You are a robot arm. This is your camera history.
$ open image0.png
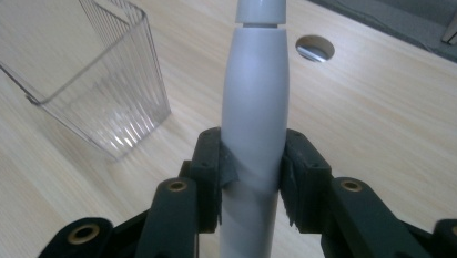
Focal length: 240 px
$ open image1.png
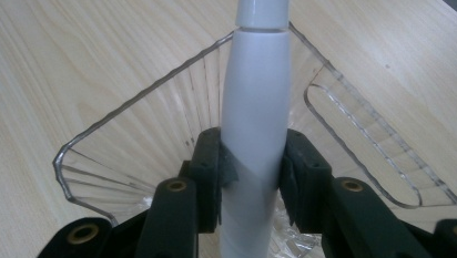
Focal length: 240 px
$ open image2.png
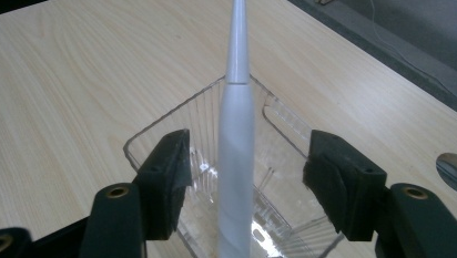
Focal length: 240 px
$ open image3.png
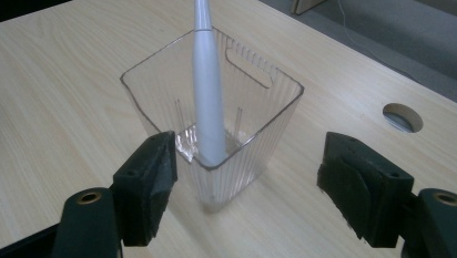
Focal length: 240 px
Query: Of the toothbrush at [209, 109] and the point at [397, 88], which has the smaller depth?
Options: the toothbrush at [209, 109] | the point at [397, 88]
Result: the toothbrush at [209, 109]
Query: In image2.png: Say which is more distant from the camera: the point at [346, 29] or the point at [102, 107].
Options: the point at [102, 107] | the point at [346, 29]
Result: the point at [346, 29]
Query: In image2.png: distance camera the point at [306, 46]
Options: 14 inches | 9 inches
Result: 14 inches
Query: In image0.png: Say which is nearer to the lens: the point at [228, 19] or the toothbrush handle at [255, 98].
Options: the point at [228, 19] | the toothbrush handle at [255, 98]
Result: the toothbrush handle at [255, 98]
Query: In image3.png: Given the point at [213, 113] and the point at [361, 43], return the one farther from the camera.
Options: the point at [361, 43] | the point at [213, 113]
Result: the point at [361, 43]
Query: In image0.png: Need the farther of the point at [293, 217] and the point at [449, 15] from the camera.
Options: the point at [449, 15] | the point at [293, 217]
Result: the point at [449, 15]
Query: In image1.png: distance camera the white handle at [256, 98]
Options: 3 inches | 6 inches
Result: 3 inches
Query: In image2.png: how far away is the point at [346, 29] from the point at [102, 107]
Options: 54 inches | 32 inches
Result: 54 inches
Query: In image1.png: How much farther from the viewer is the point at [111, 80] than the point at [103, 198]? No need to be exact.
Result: 1 inch
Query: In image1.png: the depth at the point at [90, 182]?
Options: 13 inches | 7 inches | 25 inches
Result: 7 inches
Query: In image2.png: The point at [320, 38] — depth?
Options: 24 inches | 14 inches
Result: 14 inches
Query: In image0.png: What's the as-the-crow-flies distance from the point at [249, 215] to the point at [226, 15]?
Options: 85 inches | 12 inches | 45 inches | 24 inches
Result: 12 inches
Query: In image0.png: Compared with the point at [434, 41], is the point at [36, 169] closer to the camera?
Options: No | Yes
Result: Yes
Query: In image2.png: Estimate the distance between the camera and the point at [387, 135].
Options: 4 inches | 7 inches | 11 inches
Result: 11 inches
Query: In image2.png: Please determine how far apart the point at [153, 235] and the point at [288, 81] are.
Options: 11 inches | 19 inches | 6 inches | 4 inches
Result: 11 inches
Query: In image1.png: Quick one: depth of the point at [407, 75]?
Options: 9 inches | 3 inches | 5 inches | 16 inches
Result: 9 inches
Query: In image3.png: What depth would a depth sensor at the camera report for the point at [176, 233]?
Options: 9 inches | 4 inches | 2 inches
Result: 9 inches
